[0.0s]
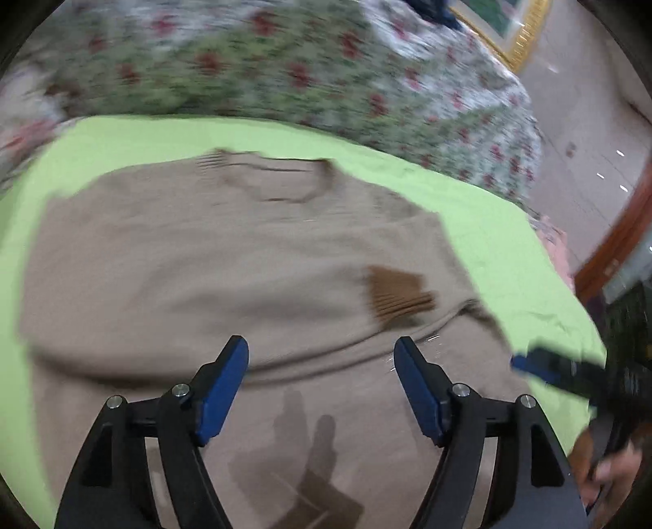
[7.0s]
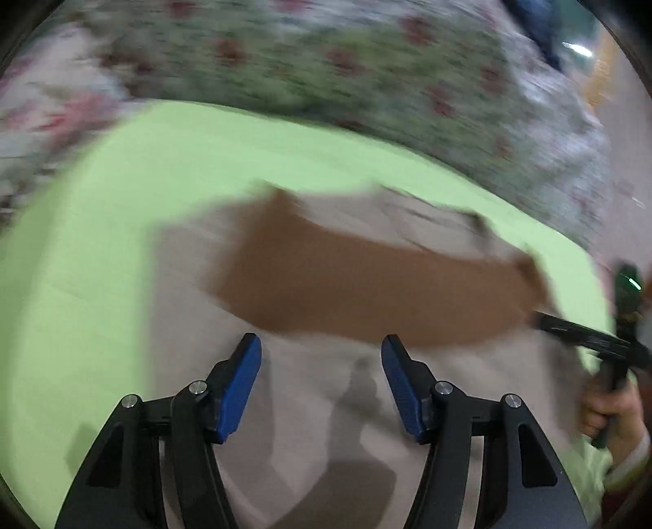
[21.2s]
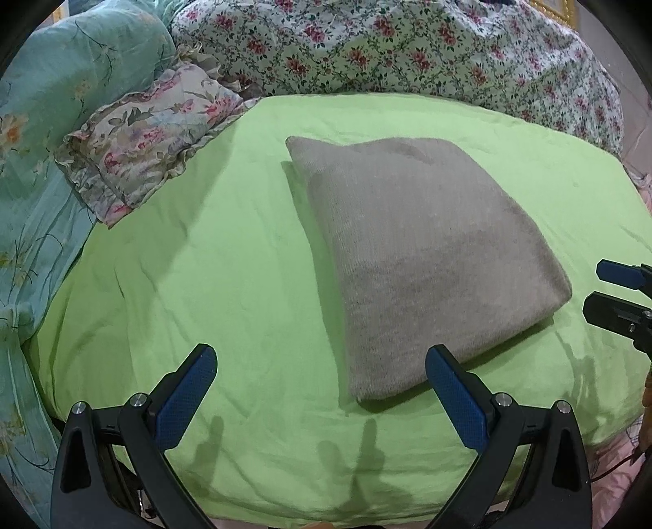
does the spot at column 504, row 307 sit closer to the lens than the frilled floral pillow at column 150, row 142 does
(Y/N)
Y
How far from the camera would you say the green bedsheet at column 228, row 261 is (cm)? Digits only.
26.5
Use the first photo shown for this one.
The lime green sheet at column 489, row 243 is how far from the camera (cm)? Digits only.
45.0
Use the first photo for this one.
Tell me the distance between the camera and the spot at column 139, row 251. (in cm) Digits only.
18.9
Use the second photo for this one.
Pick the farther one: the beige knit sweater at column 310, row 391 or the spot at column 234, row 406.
beige knit sweater at column 310, row 391
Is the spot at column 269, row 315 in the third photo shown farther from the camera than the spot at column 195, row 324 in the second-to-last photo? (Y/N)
Y
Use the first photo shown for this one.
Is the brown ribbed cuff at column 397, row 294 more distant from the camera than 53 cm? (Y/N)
N
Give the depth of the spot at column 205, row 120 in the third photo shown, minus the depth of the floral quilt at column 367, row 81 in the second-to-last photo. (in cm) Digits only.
16.8
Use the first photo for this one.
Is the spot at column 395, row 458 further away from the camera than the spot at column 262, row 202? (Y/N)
N
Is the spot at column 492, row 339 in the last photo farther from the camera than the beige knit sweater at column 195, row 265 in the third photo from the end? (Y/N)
N
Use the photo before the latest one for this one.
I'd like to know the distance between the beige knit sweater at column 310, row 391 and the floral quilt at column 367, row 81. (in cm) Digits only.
34.9
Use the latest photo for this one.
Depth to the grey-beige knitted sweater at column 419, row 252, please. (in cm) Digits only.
19.0
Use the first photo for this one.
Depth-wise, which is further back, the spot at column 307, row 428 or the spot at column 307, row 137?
spot at column 307, row 137
